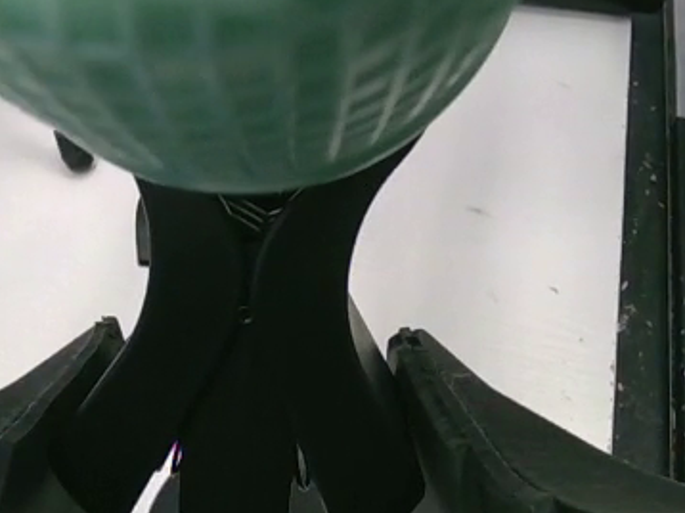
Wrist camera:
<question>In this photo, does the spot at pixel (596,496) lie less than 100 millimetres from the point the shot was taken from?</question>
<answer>Yes.</answer>
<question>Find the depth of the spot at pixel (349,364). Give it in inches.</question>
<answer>4.6 inches.</answer>
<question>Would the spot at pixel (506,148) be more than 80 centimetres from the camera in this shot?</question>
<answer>No.</answer>
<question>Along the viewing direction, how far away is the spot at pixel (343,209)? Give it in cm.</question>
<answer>10.9 centimetres.</answer>
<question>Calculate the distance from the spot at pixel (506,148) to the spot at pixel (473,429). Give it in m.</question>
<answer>0.423 metres.</answer>
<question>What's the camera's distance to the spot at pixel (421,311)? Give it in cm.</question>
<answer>41.5 centimetres.</answer>
